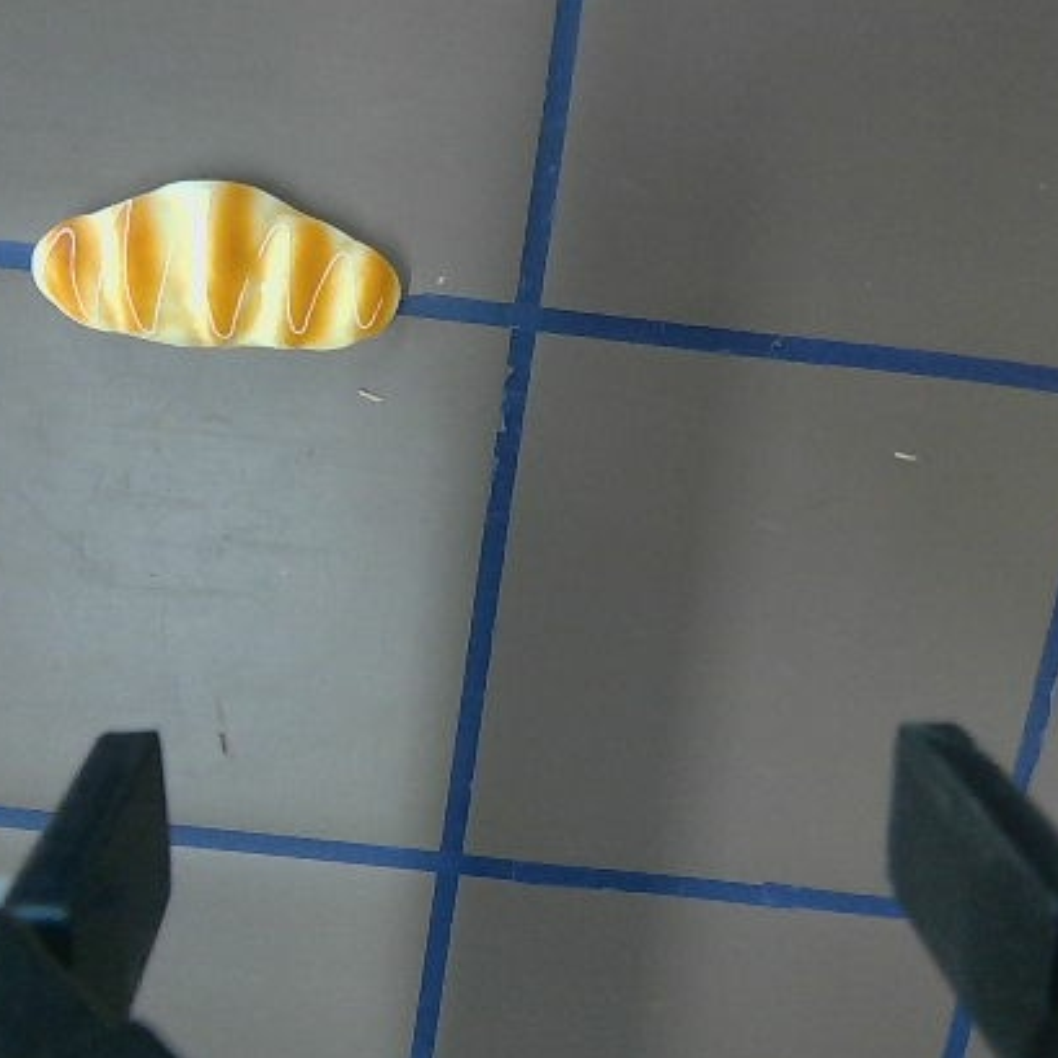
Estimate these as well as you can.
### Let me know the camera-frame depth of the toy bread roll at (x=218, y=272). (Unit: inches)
17.3 inches or so.

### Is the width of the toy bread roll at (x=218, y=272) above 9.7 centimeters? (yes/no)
No.

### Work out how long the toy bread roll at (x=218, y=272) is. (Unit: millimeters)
Probably 136 millimeters.

